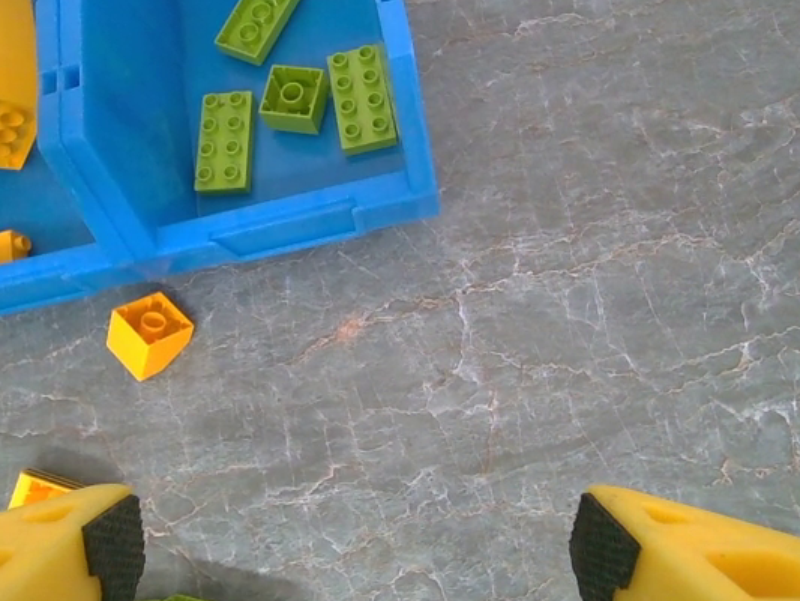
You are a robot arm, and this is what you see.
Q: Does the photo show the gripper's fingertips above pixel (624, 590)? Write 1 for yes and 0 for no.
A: 1.
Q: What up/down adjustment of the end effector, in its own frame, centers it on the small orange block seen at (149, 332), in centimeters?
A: The gripper should go 8.7 cm down.
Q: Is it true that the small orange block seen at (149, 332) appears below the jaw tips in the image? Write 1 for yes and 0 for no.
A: 0.
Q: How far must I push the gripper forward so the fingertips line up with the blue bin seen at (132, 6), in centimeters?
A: It's 28.1 cm.
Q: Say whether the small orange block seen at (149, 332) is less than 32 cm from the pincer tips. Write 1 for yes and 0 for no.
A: 1
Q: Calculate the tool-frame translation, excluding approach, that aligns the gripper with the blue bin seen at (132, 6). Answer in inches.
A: It's 4.7 in left and 2.9 in up.
